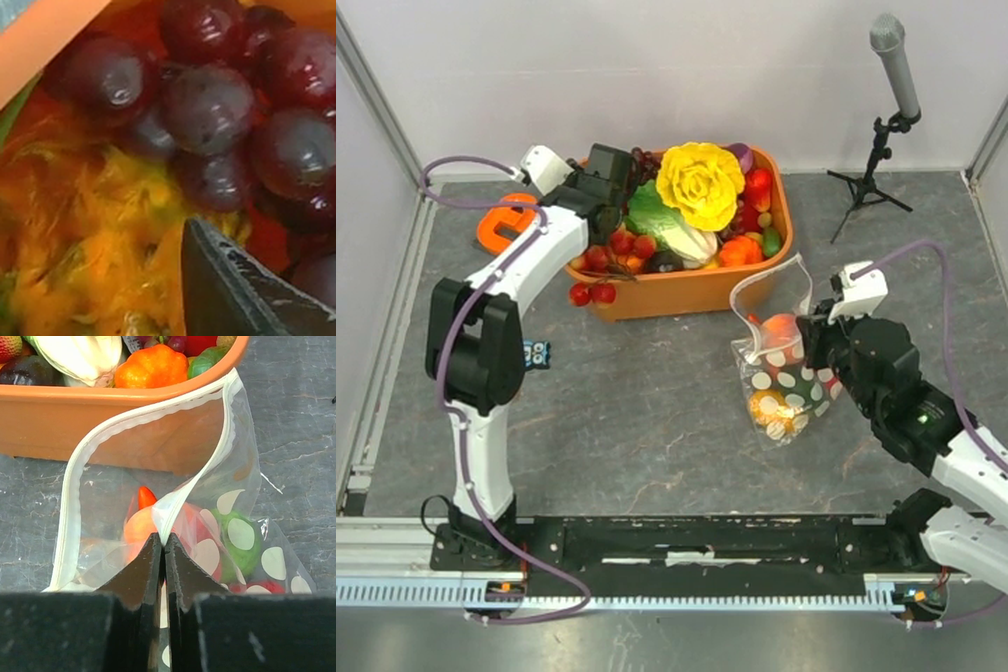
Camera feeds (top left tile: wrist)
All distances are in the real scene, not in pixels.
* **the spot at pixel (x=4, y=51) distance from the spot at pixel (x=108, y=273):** 0.077 m.
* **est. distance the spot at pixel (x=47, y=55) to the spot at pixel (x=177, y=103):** 0.050 m.
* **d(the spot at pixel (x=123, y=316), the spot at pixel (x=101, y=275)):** 0.012 m.
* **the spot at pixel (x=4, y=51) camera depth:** 0.121 m.
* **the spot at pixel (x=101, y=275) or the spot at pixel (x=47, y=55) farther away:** The spot at pixel (x=101, y=275).
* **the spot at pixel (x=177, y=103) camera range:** 0.169 m.
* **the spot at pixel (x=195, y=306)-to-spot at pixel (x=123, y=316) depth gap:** 0.049 m.
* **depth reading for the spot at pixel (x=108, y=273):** 0.182 m.
